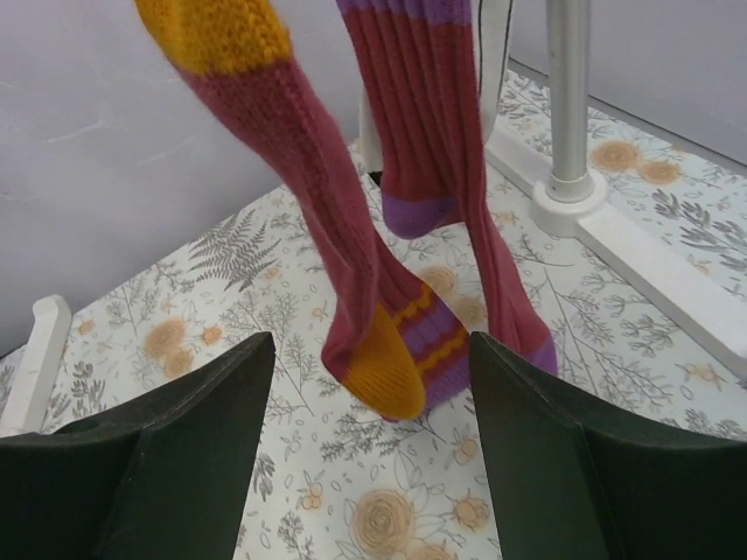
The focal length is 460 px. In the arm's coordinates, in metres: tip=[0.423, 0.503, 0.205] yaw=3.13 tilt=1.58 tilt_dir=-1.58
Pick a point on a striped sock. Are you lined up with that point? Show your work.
Striped sock: pixel (395, 347)
Going straight down, the gripper lands at: (369, 344)
Error right in the picture ≈ 0.005 m
Error up in the picture ≈ 0.008 m
Picture right, in the arm's axes = (cos(yaw), sin(yaw)) = (cos(3.13), sin(3.13)) = (-1.000, 0.012)
Picture up, in the arm's axes = (-sin(yaw), cos(yaw)) = (-0.012, -1.000)
Move = error right × picture right + error up × picture up = 0.005 × (-1.000, 0.012) + 0.008 × (-0.012, -1.000) = (-0.005, -0.008) m
Target = tip + move = (0.423, 0.503) + (-0.005, -0.008) = (0.418, 0.495) m
Distance to move = √((-0.005)² + (-0.008)²) = 0.009 m
Lined up (within 0.02 m)? 0.009 < 0.02, so yes
